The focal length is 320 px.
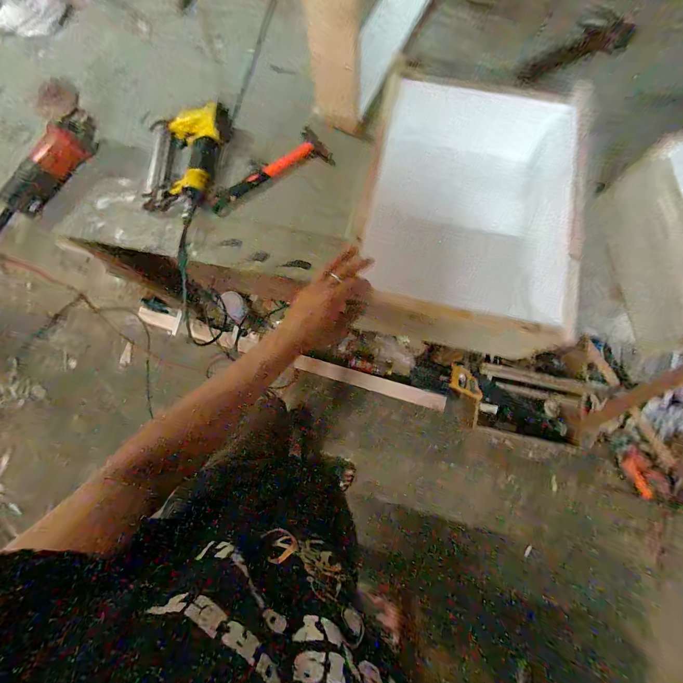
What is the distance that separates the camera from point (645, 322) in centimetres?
56.8

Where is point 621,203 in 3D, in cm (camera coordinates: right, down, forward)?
(53.5, -26.4, 61.2)

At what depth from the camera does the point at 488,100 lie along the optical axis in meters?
0.631

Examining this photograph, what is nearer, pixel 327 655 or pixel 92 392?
pixel 327 655

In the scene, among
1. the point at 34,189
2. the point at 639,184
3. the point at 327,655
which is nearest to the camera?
the point at 327,655

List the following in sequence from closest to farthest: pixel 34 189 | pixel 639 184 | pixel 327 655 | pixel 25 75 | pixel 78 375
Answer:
1. pixel 327 655
2. pixel 639 184
3. pixel 34 189
4. pixel 25 75
5. pixel 78 375

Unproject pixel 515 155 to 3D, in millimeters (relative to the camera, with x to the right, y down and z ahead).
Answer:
(356, -380, 654)

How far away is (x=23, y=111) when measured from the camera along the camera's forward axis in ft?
2.586

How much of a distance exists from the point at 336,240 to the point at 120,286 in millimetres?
1281

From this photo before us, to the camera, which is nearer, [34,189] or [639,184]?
[639,184]

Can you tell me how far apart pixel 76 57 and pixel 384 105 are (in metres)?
0.701

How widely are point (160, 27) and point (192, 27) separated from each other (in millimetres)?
72

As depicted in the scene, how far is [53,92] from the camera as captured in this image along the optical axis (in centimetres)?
60.4

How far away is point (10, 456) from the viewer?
132.9 cm

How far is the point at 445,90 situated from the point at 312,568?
2.768 feet

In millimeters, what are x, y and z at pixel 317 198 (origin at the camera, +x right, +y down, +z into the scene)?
(-53, -321, 721)

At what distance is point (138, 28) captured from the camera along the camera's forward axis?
2.476ft

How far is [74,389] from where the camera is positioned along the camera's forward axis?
142.3 cm

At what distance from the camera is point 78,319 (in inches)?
56.32

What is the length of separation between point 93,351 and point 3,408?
40.6 cm

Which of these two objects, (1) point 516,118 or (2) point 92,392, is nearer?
(1) point 516,118

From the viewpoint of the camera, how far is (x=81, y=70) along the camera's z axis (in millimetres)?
722

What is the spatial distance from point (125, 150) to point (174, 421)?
2.251ft
